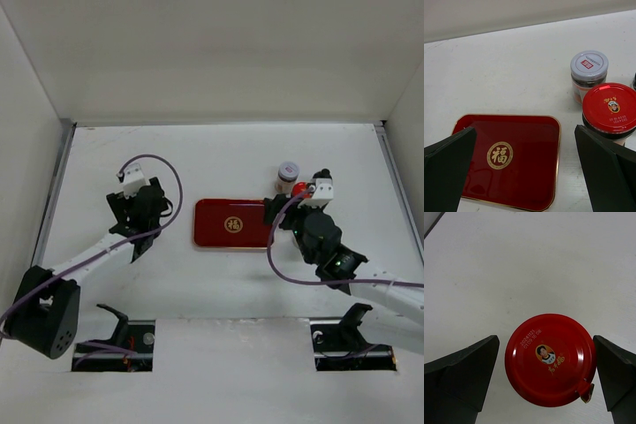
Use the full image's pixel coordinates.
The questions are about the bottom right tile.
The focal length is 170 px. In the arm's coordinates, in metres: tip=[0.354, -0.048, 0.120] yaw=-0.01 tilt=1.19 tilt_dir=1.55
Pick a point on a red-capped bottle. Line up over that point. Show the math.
Red-capped bottle: at (550, 360)
Spot straight below the gripper: (544, 339)
Gap right in the image ≈ 0.004 m
Gap up in the image ≈ -0.020 m
Image right, in the arm's axes = (cos(yaw), sin(yaw)) = (cos(-0.01), sin(-0.01)) = (1.000, -0.010)
Image up, in the arm's axes = (-sin(yaw), cos(yaw)) = (0.010, 1.000)
Move = gap right · image right + gap up · image up = 0.004 · (1.000, -0.010) + (-0.020) · (0.010, 1.000) = (0.004, -0.020) m
Target = tip + move = (0.354, -0.048) + (0.004, -0.020) = (0.358, -0.068) m
Length of the move = √(0.004² + (-0.020)²) = 0.02040 m
Lined up before moving (within 0.02 m)? 0.02040 ≥ 0.02, so no
